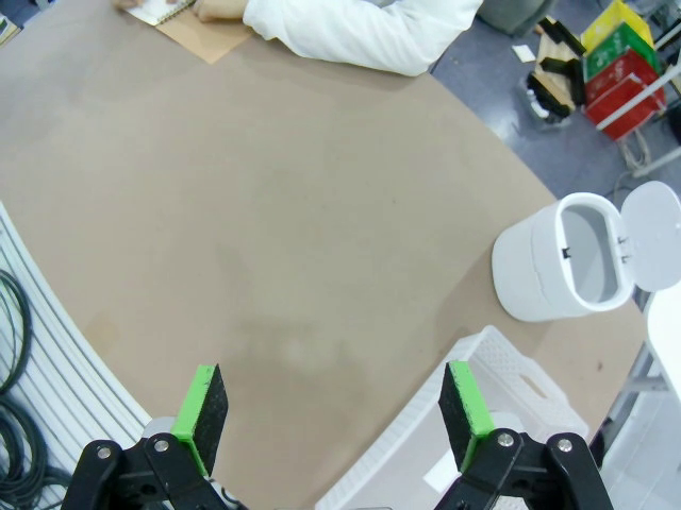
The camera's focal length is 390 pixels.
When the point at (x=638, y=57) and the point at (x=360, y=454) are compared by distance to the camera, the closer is the point at (x=360, y=454).
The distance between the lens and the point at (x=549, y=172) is 162.7 cm.
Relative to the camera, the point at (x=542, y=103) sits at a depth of 158.9 cm.
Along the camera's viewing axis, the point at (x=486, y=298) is 47.1 cm out.
